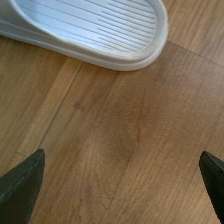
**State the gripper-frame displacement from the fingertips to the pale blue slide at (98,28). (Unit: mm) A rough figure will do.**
17 left, then 51 up, then 130 forward

